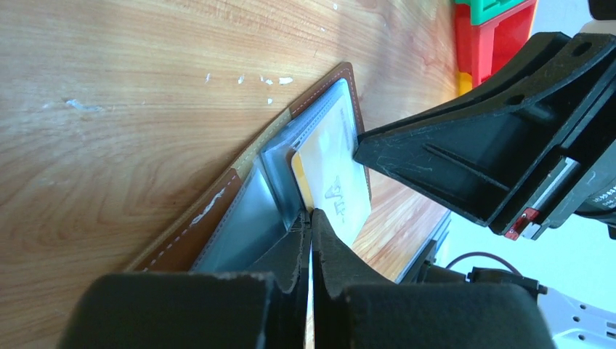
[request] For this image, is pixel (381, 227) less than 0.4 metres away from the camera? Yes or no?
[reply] Yes.
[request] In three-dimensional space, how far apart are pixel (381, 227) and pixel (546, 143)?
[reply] 0.166 metres.
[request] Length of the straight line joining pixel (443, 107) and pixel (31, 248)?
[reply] 0.176 metres.
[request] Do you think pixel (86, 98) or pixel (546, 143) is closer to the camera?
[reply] Pixel (86, 98).
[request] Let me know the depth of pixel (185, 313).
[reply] 0.031 metres.
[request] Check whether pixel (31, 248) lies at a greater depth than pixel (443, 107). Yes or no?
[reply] No.
